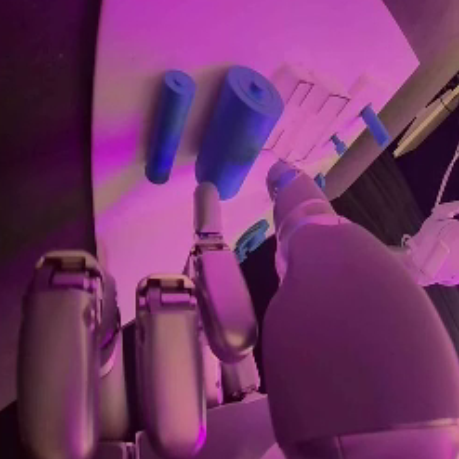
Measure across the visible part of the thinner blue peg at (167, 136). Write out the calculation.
Physical size ≈ 4.7 cm
Opposite edges: (158, 182), (181, 71)
Size in the image = √((181 - 158)² + (182 - 71)²) = 113 px
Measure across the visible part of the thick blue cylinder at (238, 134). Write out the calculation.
Physical size ≈ 3.1 cm
Opposite edges: (209, 118), (262, 148)
Size in the image = √((262 - 209)² + (148 - 118)²) = 61 px
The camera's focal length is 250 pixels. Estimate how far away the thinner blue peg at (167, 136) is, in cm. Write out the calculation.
Distance = focal length · physical size / size in the image = 250 · 4.7 / 113 = 10.4 cm
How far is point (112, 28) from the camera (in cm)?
6.3
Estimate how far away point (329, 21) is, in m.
0.124
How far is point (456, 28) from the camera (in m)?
0.248
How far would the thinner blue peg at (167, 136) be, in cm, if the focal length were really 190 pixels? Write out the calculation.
Distance = focal length · physical size / size in the image = 190 · 4.7 / 113 = 7.9 cm
